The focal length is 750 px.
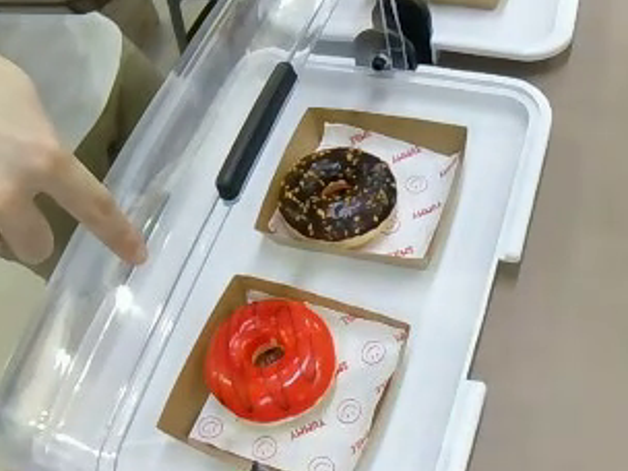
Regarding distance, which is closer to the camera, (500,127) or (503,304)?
(503,304)

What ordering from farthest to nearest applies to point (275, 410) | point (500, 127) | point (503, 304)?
point (500, 127), point (503, 304), point (275, 410)

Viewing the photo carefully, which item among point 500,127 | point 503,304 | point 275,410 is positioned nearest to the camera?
point 275,410

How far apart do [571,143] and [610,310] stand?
0.160 meters

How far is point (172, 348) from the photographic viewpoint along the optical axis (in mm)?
564

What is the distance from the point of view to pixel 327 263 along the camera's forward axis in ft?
1.900

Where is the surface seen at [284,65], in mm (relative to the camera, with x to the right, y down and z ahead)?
(-18, -97, 422)

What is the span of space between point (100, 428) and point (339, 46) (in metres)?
0.453

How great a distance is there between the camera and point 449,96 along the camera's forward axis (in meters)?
0.630

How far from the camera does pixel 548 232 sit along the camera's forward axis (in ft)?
1.844

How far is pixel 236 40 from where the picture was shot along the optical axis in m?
0.487

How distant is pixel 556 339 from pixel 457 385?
0.081 metres

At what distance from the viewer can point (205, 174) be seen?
1.365 ft

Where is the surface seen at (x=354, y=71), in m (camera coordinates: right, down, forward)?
(0.034, -0.147, 0.662)

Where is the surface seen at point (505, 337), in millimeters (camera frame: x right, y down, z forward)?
(137, 74, 523)

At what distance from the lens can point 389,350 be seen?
525 millimetres

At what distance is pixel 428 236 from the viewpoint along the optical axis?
0.573 meters

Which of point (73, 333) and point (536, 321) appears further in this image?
point (536, 321)

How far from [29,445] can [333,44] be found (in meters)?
0.467

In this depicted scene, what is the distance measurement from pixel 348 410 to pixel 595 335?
18.6 cm

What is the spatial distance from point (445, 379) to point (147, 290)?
0.746 ft

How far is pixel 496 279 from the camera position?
0.548 metres

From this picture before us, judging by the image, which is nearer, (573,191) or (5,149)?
(5,149)
